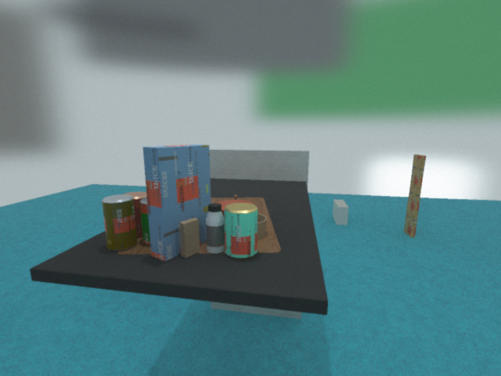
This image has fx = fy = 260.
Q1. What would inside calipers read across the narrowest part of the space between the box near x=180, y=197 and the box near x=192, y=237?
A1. around 0.9 cm

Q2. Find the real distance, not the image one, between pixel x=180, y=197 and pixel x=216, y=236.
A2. around 11.9 cm

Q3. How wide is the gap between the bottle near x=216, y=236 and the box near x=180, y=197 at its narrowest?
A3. around 3.0 cm

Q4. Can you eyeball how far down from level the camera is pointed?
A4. around 12°

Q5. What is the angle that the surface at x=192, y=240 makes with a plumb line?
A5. around 0°

